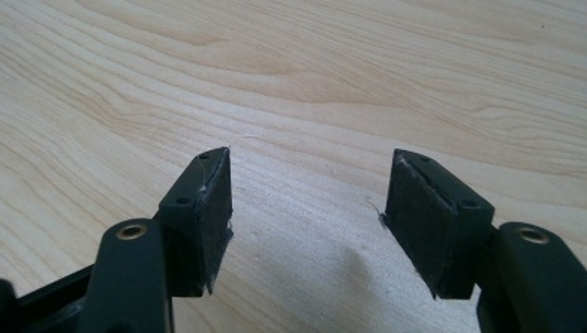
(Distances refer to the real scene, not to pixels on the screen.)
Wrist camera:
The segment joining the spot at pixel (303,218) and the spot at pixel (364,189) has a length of 3.0 cm.
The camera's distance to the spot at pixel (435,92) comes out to 17.6 cm.
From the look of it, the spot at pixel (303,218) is 13.1 cm from the camera.
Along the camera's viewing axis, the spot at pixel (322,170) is 14.4 cm out.
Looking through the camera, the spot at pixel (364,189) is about 14.0 cm away.
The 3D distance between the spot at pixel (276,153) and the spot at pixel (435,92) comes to 9.4 cm.
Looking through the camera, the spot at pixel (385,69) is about 18.3 cm away.
